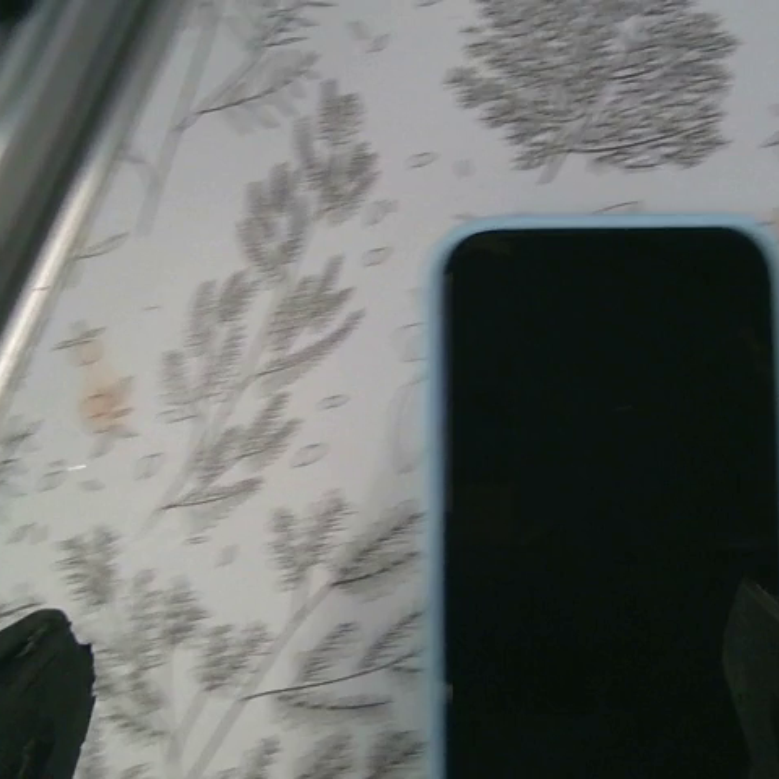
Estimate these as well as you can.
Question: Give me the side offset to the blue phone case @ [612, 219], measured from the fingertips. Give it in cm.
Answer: 4.0 cm right

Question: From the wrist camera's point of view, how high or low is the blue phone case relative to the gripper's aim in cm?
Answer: 4.2 cm up

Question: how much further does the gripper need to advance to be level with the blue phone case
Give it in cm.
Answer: About 8.1 cm

